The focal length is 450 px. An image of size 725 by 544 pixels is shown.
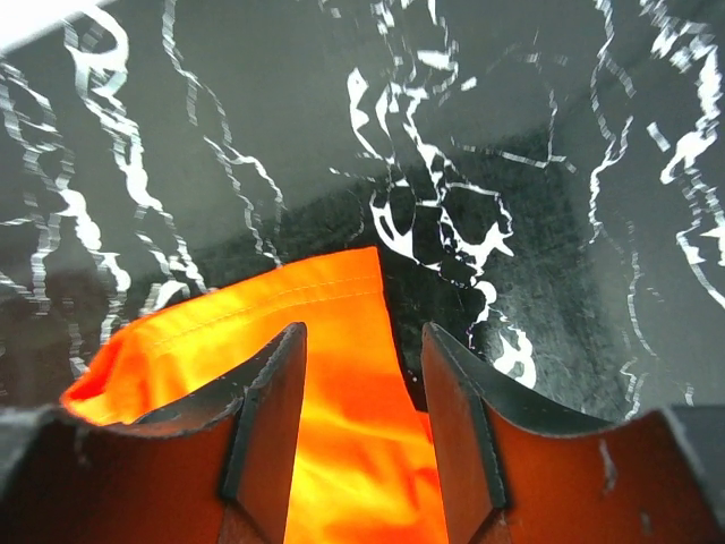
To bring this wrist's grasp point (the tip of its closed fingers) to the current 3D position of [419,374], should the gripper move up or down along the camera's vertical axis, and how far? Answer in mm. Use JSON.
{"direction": "down", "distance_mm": 22}

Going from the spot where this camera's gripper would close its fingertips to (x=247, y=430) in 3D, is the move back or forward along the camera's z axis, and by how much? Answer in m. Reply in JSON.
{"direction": "back", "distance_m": 0.071}

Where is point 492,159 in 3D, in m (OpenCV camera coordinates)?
(0.050, -0.047, 0.176)

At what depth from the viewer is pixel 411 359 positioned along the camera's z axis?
0.189 meters

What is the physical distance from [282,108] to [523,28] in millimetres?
100

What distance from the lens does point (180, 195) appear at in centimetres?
19.5

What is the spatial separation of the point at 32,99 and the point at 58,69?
0.062 feet

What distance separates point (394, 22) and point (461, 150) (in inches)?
2.26

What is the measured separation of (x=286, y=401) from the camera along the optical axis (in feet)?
0.369

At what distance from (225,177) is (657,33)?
0.583 feet

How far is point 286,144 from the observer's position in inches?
7.33

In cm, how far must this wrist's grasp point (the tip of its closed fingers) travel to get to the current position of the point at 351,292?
4.1

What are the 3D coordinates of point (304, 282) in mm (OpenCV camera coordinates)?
(-27, 2, 190)

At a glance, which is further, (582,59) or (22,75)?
(22,75)

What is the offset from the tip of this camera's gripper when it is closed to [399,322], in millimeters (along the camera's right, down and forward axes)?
(15, 0, 38)

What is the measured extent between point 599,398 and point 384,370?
0.089m

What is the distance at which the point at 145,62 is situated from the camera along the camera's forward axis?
19.1cm

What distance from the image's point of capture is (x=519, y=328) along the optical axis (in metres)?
0.181

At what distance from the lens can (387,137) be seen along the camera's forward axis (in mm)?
180

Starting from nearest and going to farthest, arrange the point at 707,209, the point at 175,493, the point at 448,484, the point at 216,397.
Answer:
the point at 175,493
the point at 216,397
the point at 448,484
the point at 707,209

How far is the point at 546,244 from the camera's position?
17.6cm

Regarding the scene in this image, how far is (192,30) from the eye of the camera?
18.6 centimetres

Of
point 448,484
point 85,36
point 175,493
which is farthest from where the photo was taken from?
point 85,36

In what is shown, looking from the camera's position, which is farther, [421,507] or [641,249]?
[421,507]

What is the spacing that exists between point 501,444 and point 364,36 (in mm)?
167

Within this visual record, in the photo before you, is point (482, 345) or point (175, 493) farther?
point (482, 345)

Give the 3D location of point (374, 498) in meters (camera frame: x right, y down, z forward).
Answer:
(0.003, 0.097, 0.194)
